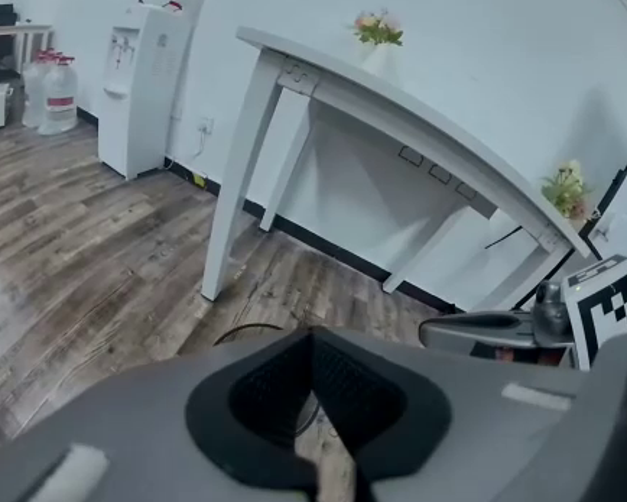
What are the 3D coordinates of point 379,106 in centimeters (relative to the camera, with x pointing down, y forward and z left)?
(-23.6, 30.2, -11.0)

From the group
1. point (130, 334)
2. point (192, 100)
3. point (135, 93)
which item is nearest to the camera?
point (130, 334)

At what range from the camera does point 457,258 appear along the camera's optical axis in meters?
1.050

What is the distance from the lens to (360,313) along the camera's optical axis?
3.229 feet

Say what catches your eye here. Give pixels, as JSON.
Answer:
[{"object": "water dispenser", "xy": [150, 73]}]

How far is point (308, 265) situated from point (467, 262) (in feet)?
2.832

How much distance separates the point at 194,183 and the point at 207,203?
191mm

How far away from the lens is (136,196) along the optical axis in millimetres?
868

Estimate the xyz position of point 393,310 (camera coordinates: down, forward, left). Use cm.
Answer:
(31.3, 108.7, -41.3)

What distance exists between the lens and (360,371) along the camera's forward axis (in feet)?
0.254

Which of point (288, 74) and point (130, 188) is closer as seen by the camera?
point (288, 74)

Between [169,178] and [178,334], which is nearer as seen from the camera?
[178,334]

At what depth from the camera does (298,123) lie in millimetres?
857

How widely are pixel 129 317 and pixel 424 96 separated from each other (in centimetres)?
130.5

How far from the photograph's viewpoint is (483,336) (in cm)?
14.5

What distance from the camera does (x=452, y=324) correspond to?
0.573 ft

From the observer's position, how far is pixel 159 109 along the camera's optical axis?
2.713 feet

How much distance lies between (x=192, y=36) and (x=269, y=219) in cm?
102.9
